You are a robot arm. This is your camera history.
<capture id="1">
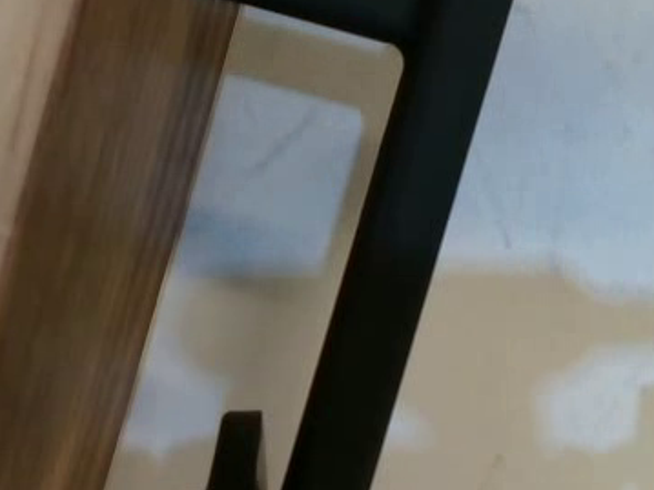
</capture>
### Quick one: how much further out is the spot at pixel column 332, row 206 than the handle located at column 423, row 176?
8.4 cm

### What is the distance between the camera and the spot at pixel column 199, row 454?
26.0 cm

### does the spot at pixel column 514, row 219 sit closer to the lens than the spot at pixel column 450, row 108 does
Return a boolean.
false

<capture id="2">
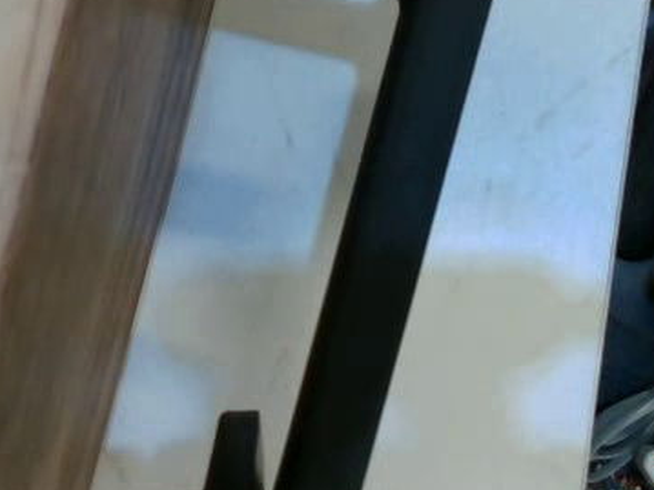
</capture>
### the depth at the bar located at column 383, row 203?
17.9 cm

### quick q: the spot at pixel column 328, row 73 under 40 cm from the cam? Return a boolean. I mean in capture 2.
true

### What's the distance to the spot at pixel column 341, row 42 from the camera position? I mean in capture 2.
26.1 cm

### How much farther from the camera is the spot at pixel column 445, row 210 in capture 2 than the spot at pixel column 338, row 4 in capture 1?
8.6 cm

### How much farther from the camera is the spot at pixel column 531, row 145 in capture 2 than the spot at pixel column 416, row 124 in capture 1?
8.7 cm

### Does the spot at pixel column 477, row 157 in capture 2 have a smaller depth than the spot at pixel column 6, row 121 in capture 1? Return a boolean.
false

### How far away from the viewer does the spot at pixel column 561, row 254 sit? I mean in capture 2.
26.5 cm

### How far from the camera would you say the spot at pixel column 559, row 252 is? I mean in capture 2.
26.5 cm

